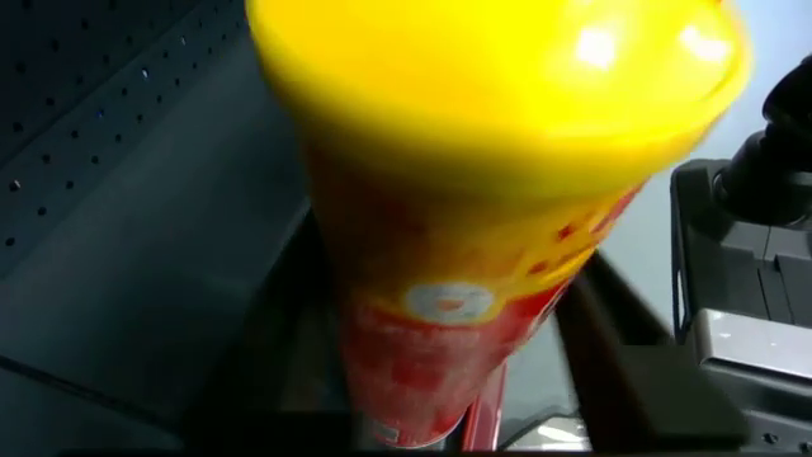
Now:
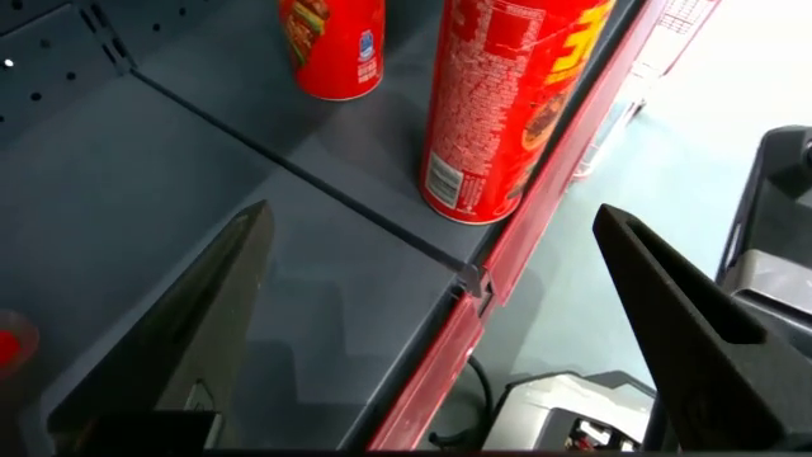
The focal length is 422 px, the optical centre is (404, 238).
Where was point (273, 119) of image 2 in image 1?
[149, 366]
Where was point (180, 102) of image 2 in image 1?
[17, 372]
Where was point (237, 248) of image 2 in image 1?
on the gripper
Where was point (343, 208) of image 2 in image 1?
out of view
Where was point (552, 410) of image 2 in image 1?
out of view
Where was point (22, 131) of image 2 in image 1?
out of view
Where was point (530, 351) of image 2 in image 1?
[510, 395]
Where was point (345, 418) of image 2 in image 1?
out of view
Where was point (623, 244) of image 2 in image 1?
on the gripper
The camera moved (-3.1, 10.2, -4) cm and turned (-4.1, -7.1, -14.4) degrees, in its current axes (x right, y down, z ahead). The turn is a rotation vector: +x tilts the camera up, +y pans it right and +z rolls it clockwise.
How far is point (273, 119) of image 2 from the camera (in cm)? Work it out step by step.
Same point in image 1: (149, 366)
Lens distortion: small
Corrected for the turn = (149, 366) rotated by (4.1, 7.1, 14.4) degrees = (200, 271)
Disparity in y = 271 - 119 = 152 px
Pixels from centre = 271 - 238 = 33 px
Depth = (focal length * move down - pixels from centre * move ahead) / disparity = (422 * 10.2 - 33 * (-4)) / 152 = (4304.4 - (-132)) / 152 = 4436.4 / 152 = 29.2 cm
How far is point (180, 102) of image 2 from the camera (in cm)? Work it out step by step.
Same point in image 1: (17, 372)
Lens distortion: small
Corrected for the turn = (17, 372) rotated by (4.1, 7.1, 14.4) degrees = (93, 246)
Disparity in y = 246 - 102 = 144 px
Pixels from centre = 246 - 238 = 8 px
Depth = (focal length * move down - pixels from centre * move ahead) / disparity = (422 * 10.2 - 8 * (-4)) / 144 = (4304.4 - (-32)) / 144 = 4336.4 / 144 = 30.1 cm
